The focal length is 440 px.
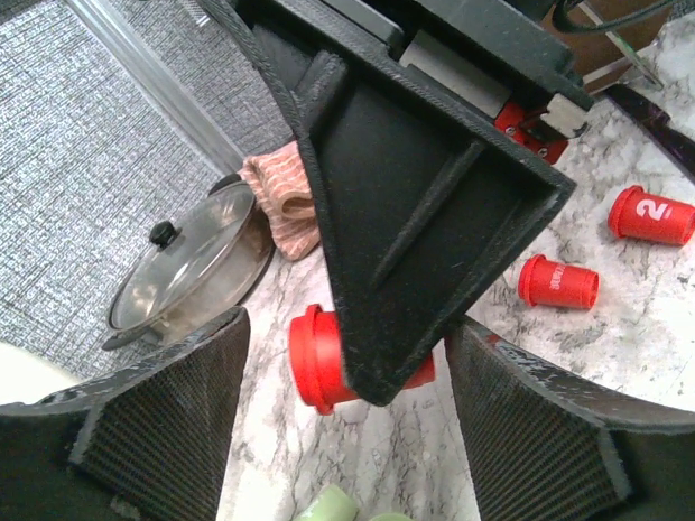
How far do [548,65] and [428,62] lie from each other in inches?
1.09

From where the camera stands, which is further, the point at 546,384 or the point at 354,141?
the point at 354,141

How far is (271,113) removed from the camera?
2.515 feet

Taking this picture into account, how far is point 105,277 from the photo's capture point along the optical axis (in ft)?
2.17

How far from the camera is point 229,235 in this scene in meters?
0.66

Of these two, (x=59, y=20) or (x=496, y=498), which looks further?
(x=59, y=20)

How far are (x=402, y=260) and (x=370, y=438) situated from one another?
235mm

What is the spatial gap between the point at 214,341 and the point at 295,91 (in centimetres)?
6.6

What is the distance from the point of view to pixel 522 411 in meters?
0.08

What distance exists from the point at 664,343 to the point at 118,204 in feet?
2.38

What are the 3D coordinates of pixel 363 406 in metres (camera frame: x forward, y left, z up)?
(0.339, -0.013, -0.113)

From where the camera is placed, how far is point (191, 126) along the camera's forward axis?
31.88 inches

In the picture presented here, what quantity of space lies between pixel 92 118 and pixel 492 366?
0.78 metres

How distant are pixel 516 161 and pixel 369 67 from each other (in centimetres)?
4.0

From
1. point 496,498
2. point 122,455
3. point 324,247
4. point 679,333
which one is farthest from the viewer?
point 679,333

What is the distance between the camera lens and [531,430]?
0.245 feet

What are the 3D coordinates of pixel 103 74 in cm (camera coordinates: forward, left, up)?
(71.4, 39.8, 30.4)

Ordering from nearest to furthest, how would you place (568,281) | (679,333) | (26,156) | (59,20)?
(679,333)
(568,281)
(26,156)
(59,20)

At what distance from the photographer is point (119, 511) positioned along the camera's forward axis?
0.239 ft

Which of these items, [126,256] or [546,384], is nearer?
[546,384]

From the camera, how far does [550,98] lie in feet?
0.33

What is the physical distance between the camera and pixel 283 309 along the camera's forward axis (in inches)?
19.95

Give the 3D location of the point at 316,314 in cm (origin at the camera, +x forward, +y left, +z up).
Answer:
(14.5, 1.0, -1.8)
